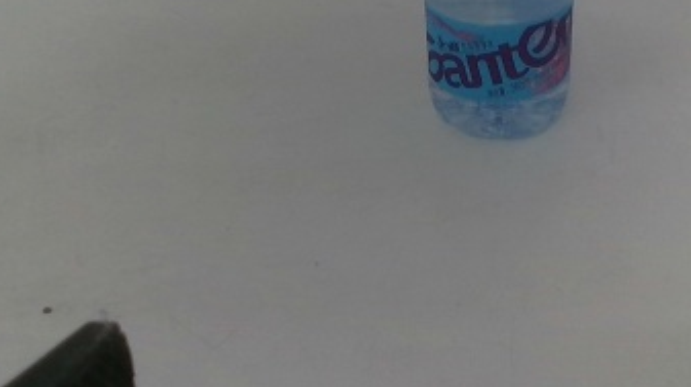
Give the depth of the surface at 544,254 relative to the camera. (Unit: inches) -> 13.9 inches.
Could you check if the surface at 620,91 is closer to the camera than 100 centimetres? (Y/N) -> Y.
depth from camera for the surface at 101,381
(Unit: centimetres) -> 10.6 centimetres.
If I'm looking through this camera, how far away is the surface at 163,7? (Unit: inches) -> 21.8 inches.
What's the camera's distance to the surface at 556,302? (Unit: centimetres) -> 33.4 centimetres.
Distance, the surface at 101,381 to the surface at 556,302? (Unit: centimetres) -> 25.0 centimetres.
